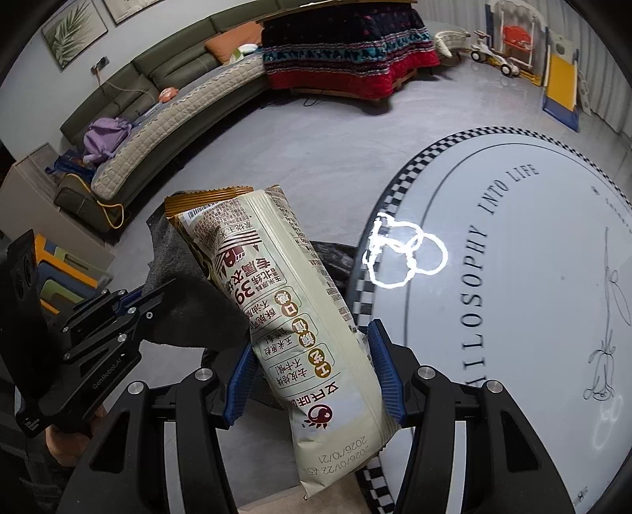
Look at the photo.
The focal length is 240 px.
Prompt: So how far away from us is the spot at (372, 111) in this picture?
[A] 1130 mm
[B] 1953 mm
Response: A

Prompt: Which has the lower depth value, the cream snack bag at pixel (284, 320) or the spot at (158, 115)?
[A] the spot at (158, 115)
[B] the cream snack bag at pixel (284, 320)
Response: B

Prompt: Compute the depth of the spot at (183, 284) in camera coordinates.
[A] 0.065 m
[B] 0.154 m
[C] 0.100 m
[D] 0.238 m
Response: B

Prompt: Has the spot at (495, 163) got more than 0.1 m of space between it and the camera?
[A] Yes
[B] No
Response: A

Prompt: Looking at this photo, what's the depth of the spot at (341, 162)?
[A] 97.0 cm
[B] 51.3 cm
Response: A

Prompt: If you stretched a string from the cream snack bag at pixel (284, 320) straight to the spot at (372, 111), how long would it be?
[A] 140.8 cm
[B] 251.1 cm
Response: A

